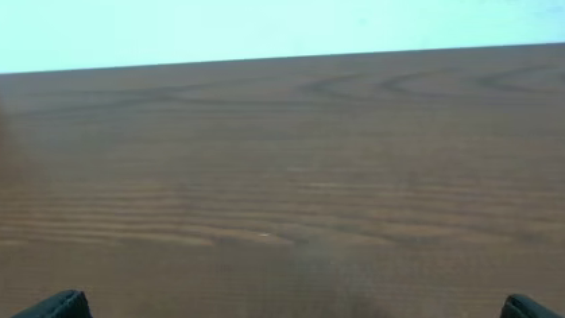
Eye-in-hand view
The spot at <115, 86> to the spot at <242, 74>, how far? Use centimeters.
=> 17.3
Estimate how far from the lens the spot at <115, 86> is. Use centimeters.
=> 59.4
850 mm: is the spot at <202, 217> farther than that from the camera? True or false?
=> false
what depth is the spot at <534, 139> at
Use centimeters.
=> 39.6
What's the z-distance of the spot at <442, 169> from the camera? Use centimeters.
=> 37.7
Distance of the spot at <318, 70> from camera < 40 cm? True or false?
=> false
